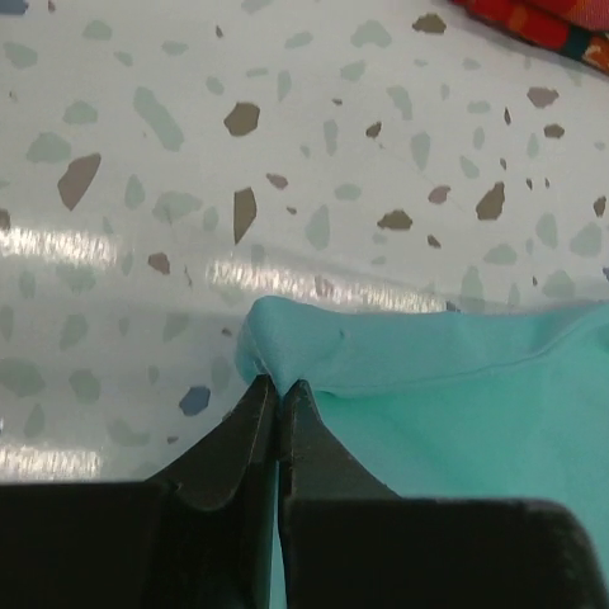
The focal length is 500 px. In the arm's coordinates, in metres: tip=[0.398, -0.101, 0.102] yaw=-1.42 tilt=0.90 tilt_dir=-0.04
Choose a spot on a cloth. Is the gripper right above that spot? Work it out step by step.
Cloth: pixel (574, 406)
Spot straight below the gripper: (248, 367)
Gap right in the picture ≈ 0.177 m
Gap up in the picture ≈ -0.026 m
Picture right, in the arm's axes = (cos(yaw), sin(yaw)) = (cos(-1.42), sin(-1.42)) = (0.150, -0.989)
Picture up, in the arm's axes = (-sin(yaw), cos(yaw)) = (0.989, 0.150)
Move = gap right * picture right + gap up * picture up = 0.177 * (0.150, -0.989) + (-0.026) * (0.989, 0.150) = (0.001, -0.179) m
Goal = tip + move = (0.398, -0.101) + (0.001, -0.179) = (0.399, -0.280) m
Length of the move = sqrt(0.001^2 + (-0.179)^2) = 0.179 m
Lined up (within 0.02 m)? 0.179 >= 0.02, so no
